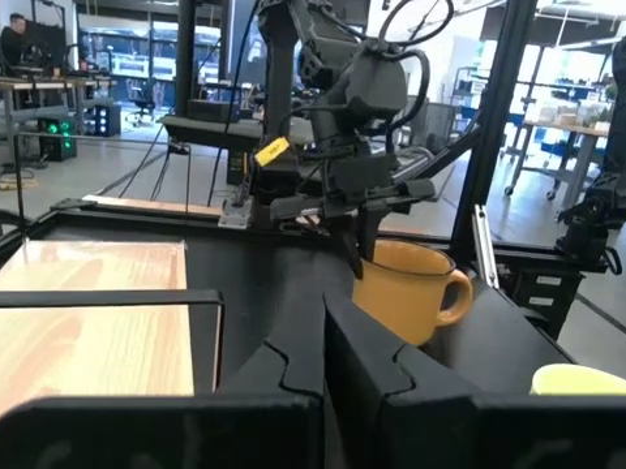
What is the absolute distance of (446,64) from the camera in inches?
160.73

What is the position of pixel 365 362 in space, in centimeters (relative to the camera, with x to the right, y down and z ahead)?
(0.8, 2.1, 6.8)

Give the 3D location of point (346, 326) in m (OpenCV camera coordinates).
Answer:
(0.006, 0.018, 0.083)

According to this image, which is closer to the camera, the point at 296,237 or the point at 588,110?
the point at 296,237

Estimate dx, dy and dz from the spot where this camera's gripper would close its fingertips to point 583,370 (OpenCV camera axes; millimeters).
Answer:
(191, 78, 204)

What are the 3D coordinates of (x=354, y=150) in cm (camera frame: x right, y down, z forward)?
(4.1, -8.7, 44.0)

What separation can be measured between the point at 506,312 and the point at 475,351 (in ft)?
0.420

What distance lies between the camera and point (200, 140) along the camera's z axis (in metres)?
1.073

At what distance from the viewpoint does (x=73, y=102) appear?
406.5 centimetres

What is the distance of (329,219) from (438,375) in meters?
0.395

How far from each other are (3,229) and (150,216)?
0.726 ft

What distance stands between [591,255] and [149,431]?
90.2cm

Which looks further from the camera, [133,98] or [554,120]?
[133,98]

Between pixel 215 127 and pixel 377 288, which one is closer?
pixel 377 288

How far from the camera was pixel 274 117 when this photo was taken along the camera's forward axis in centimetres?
68.0

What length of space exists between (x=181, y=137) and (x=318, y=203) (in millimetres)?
757

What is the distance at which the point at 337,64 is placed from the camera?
449 mm

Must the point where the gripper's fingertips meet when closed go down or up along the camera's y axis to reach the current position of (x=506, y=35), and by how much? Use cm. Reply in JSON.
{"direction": "up", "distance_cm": 31.8}

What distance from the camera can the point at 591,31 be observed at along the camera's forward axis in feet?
13.726

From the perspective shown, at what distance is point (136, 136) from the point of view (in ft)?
14.944

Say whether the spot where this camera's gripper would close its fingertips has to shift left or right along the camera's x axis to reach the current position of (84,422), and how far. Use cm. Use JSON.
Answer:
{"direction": "left", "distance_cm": 2.2}

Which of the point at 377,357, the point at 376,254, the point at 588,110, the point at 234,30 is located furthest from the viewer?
the point at 588,110

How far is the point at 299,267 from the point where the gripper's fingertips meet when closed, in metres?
0.526

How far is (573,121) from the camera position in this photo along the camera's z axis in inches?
147.47

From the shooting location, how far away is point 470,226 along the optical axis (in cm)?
73.4

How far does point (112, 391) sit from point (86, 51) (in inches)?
196.79

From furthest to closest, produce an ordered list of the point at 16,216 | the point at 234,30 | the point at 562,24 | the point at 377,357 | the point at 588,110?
1. the point at 562,24
2. the point at 588,110
3. the point at 234,30
4. the point at 16,216
5. the point at 377,357
